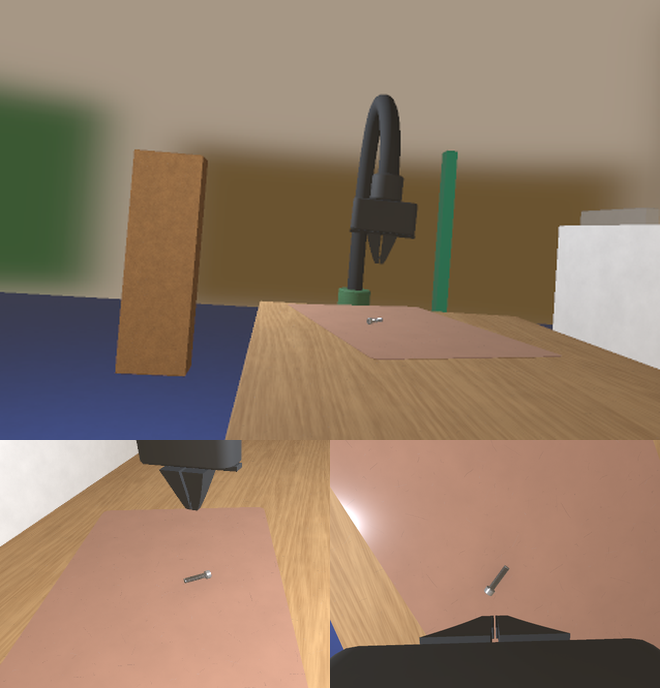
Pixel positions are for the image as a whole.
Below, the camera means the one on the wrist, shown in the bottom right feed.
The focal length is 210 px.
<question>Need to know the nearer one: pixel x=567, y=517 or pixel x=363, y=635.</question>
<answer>Of pixel x=567, y=517 and pixel x=363, y=635, nearest the camera position is pixel x=567, y=517.</answer>
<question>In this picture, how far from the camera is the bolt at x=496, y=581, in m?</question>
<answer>The range from the camera to the bolt at x=496, y=581 is 0.251 m.</answer>
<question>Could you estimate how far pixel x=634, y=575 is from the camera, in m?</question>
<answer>The range from the camera to pixel x=634, y=575 is 0.255 m.</answer>
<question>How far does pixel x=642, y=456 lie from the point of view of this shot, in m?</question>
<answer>Seen from the camera, pixel x=642, y=456 lies at a depth of 0.227 m.</answer>
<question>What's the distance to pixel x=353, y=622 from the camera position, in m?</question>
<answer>The z-distance from the camera to pixel x=353, y=622 is 0.277 m.</answer>
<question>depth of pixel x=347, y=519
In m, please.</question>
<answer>Relative to the camera, pixel x=347, y=519 sits at a depth of 0.249 m.</answer>
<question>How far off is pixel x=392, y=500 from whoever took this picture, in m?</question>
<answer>In this image, the depth of pixel x=392, y=500 is roughly 0.242 m.</answer>
